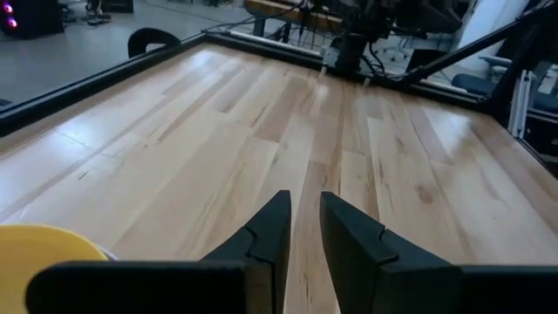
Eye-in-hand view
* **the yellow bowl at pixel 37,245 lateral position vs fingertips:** 0.143 m to the left
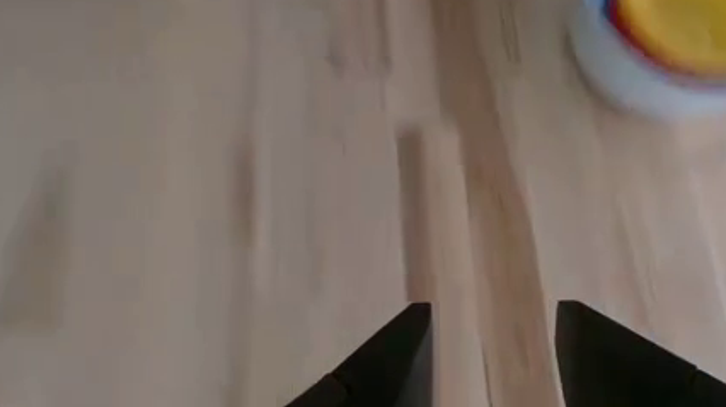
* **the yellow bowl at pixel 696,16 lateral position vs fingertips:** 0.167 m to the right
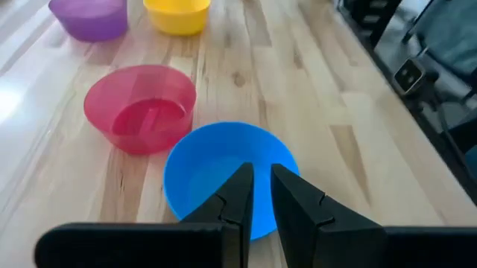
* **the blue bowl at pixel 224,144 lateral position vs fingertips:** 0.028 m to the left
